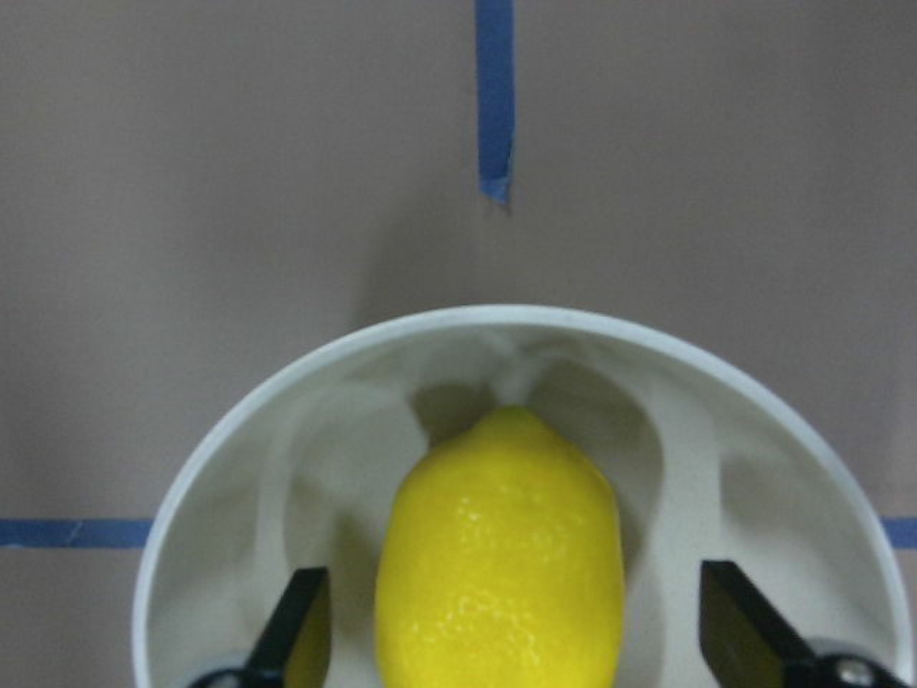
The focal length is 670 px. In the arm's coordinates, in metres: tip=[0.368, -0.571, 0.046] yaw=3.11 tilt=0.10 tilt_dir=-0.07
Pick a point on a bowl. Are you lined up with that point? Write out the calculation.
Bowl: at (258, 472)
Where the gripper would land: (510, 583)
Error right in the image ≈ -0.057 m
Error up in the image ≈ 0.030 m
Image right, in the arm's axes = (cos(yaw), sin(yaw)) = (cos(3.11), sin(3.11)) = (-1.000, 0.032)
Image up, in the arm's axes = (-sin(yaw), cos(yaw)) = (-0.032, -1.000)
Move = error right * image right + error up * image up = -0.057 * (-1.000, 0.032) + 0.030 * (-0.032, -1.000) = (0.056, -0.032) m
Goal = tip + move = (0.368, -0.571) + (0.056, -0.032) = (0.424, -0.603) m
Length of the move = sqrt(0.056^2 + (-0.032)^2) = 0.064 m
Lined up (within 0.02 m)? 0.064 >= 0.02, so no
